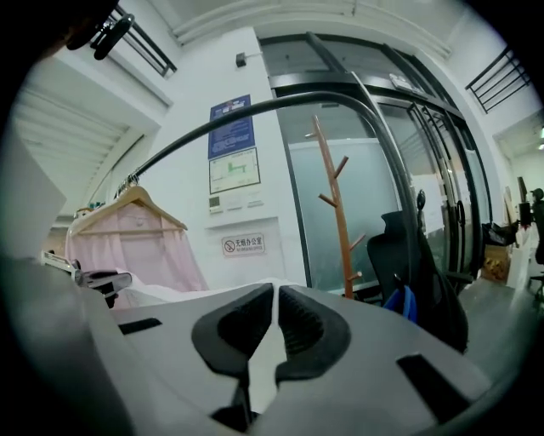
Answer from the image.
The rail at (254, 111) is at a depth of 0.236 m.
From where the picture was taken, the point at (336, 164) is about 0.947 m away.
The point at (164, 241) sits 0.405 m from the camera.
